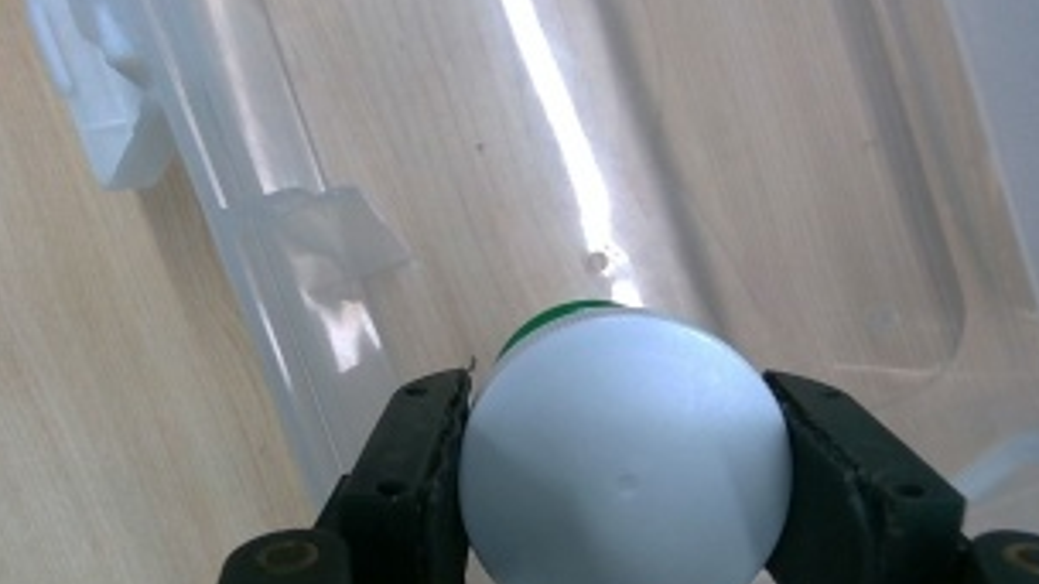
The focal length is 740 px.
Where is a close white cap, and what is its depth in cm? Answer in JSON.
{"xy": [627, 445], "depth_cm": 8.7}
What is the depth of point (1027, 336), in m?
0.233
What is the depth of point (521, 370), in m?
0.088
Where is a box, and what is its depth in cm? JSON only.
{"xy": [921, 175], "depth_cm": 22.8}
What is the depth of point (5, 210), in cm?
21.2
